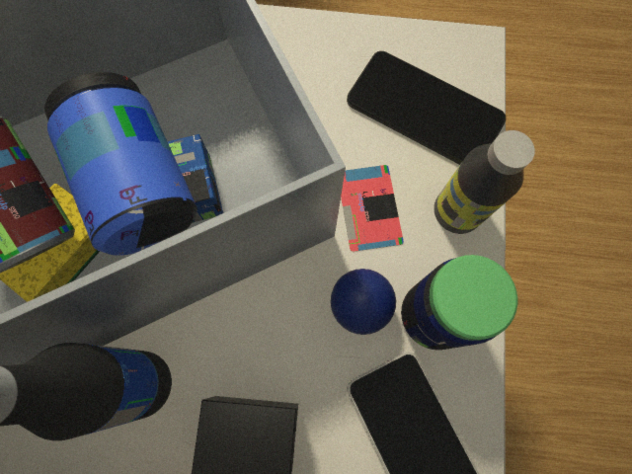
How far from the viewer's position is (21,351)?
0.353m

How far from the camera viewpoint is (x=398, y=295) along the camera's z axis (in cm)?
46.5

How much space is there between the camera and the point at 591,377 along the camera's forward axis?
119.6 cm

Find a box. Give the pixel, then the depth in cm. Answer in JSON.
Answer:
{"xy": [245, 436], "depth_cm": 37.5}

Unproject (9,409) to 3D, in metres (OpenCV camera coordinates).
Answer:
(-0.147, 0.082, 0.231)

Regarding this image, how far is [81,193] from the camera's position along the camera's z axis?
0.358 metres

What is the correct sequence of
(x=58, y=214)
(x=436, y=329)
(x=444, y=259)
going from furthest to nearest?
(x=444, y=259), (x=58, y=214), (x=436, y=329)

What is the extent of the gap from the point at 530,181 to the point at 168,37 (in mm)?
1123

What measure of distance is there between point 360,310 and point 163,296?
163 millimetres

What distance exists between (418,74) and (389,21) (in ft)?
0.261

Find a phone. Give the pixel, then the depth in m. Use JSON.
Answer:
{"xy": [424, 108], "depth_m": 0.509}

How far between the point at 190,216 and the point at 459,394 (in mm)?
287

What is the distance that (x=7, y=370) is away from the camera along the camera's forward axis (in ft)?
0.780

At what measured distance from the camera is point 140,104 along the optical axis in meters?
0.389

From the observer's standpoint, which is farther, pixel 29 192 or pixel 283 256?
pixel 283 256

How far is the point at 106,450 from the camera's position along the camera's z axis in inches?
16.80

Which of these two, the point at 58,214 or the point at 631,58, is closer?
the point at 58,214

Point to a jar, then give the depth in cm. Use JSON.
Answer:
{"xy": [118, 163], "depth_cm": 35.4}

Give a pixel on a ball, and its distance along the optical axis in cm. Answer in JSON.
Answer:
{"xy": [362, 301], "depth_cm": 40.5}

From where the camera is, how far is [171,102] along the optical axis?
516mm

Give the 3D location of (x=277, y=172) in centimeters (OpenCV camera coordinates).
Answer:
(-3.9, -6.6, 49.5)
